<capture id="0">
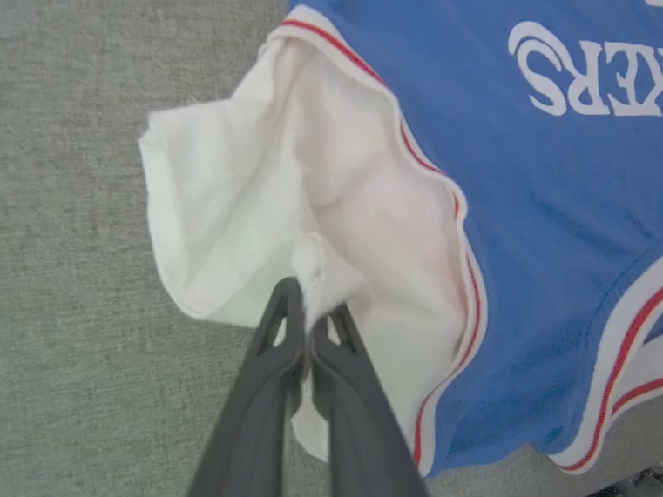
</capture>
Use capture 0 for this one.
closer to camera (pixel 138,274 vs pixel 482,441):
Pixel 138,274
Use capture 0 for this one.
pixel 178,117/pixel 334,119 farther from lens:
Pixel 334,119
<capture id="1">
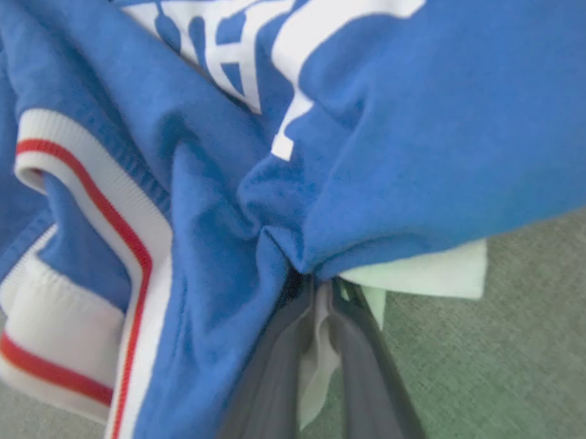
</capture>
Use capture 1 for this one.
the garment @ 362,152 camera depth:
7 cm
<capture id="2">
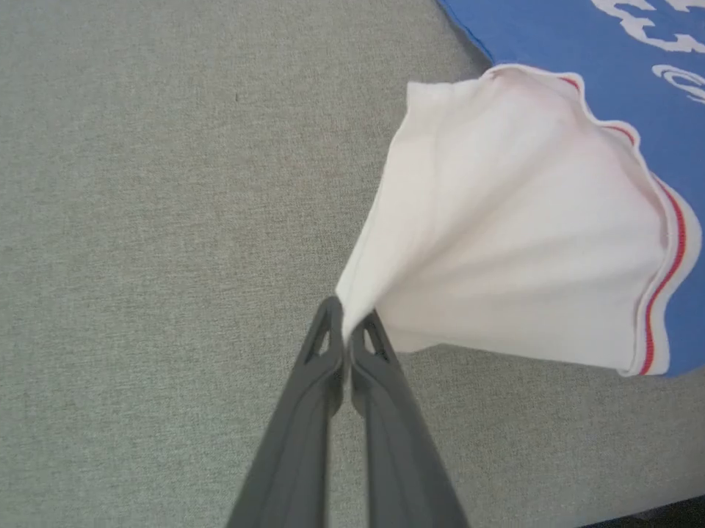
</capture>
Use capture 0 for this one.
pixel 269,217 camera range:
12 cm
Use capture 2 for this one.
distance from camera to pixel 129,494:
16 cm
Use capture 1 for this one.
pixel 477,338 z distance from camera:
7 cm
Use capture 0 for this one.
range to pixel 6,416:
11 cm
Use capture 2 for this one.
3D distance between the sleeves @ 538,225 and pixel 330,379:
11 cm
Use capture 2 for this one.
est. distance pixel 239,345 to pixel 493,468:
14 cm
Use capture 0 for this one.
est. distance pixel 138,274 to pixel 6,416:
5 cm
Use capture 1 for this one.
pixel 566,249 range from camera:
7 cm
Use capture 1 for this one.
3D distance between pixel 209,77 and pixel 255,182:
3 cm
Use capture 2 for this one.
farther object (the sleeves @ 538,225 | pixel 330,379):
The sleeves @ 538,225
